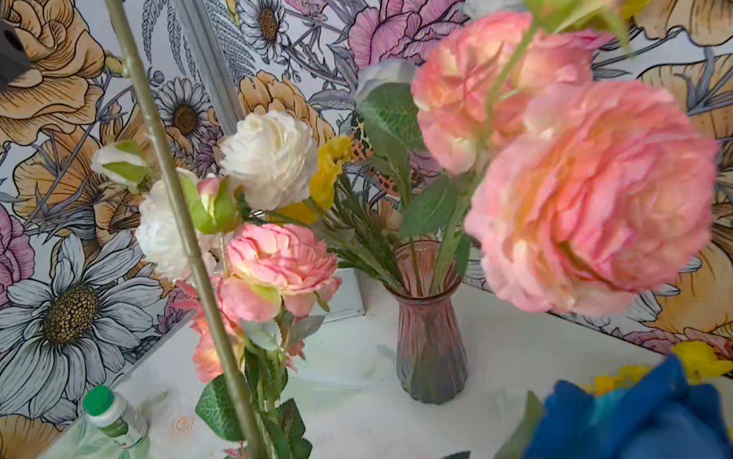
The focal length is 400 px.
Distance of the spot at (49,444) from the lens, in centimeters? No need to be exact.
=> The depth is 66 centimeters.
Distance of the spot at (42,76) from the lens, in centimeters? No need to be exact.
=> The depth is 58 centimeters.
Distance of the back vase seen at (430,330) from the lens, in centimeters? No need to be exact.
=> The depth is 51 centimeters.
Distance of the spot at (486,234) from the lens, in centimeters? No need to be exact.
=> The depth is 14 centimeters.
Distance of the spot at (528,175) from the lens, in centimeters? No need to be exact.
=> The depth is 13 centimeters.
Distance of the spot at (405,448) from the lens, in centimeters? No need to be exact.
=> The depth is 54 centimeters.
